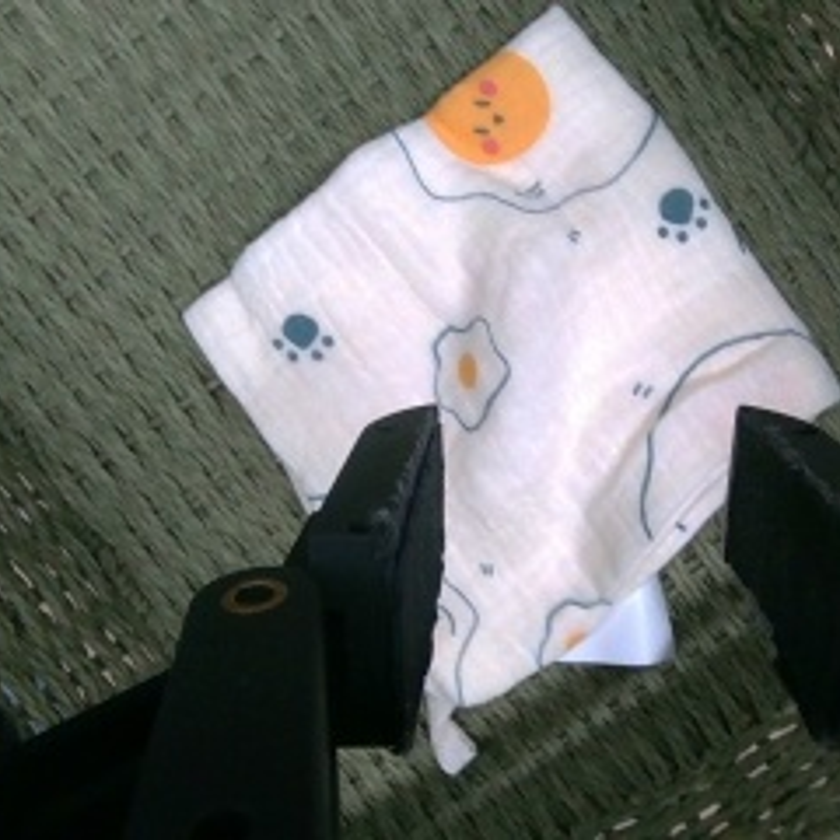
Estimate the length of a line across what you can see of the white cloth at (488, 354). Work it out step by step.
Physical size ~ 14.5 cm
Endpoints: (347, 161), (650, 577)
Size in the image = sqrt((650 - 347)**2 + (577 - 161)**2) = 515 px
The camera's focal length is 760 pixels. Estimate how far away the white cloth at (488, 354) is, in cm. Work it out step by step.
Depth = focal length * physical size / size in the image = 760 * 14.5 / 515 = 21.4 cm
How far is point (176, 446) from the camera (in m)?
0.238
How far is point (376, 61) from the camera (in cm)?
22.7
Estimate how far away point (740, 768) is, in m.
0.226
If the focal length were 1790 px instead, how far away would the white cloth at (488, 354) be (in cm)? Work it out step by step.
Depth = focal length * physical size / size in the image = 1790 * 14.5 / 515 = 50.4 cm
